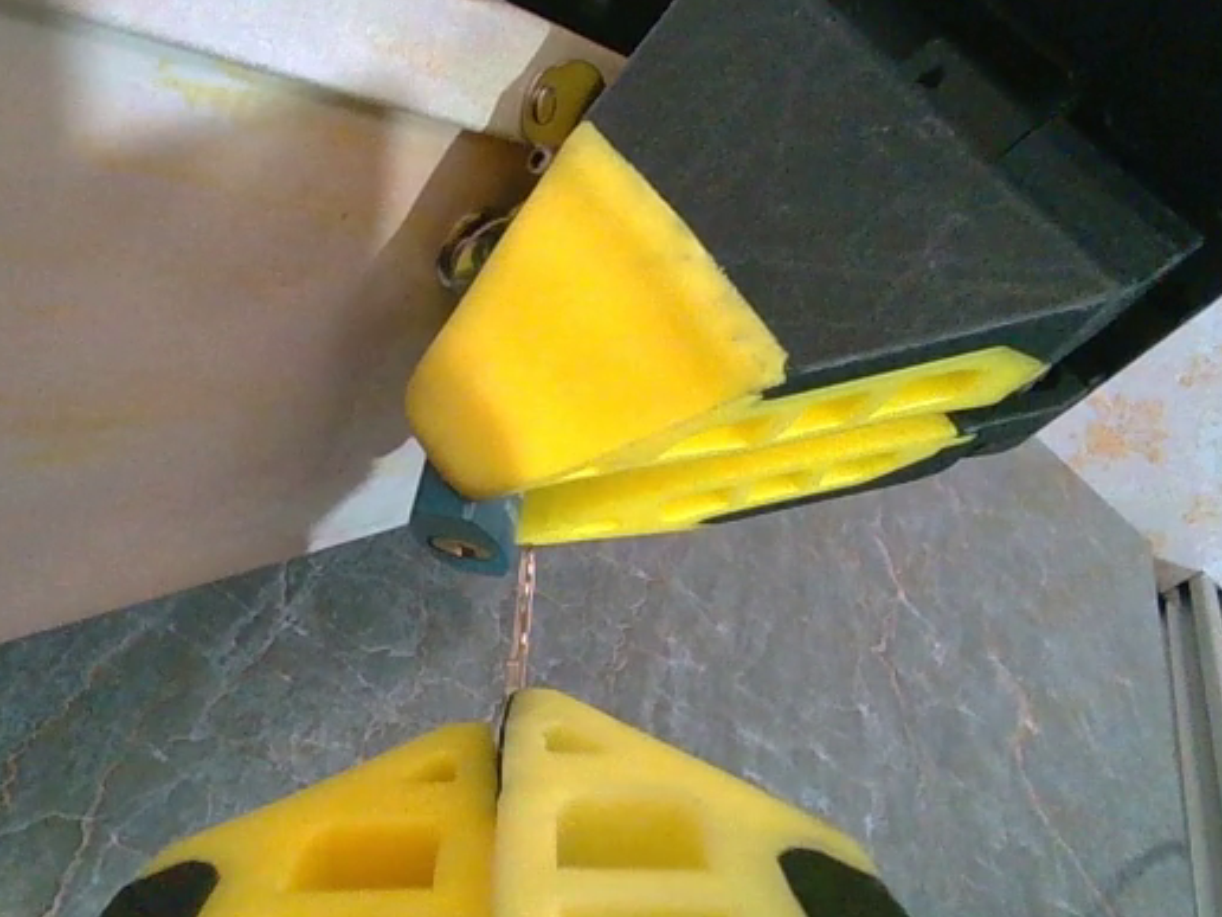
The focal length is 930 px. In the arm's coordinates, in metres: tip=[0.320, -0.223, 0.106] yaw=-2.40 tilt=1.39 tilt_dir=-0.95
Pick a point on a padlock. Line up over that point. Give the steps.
Padlock: pixel (455, 524)
Spot straight below the gripper: below the picture
Gap right in the picture ≈ -0.008 m
Gap up in the picture ≈ 0.026 m
Picture right, in the arm's axes = (cos(yaw), sin(yaw)) = (cos(-2.40), sin(-2.40)) = (-0.737, -0.675)
Picture up, in the arm's axes = (-sin(yaw), cos(yaw)) = (0.675, -0.737)
Move = gap right × picture right + gap up × picture up = -0.008 × (-0.737, -0.675) + 0.026 × (0.675, -0.737) = (0.023, -0.014) m
Target = tip + move = (0.320, -0.223) + (0.023, -0.014) = (0.343, -0.237) m
Distance to move = √(0.023² + (-0.014)²) = 0.027 m
Lined up before the move (within 0.02 m)? 0.027 ≥ 0.02, so no
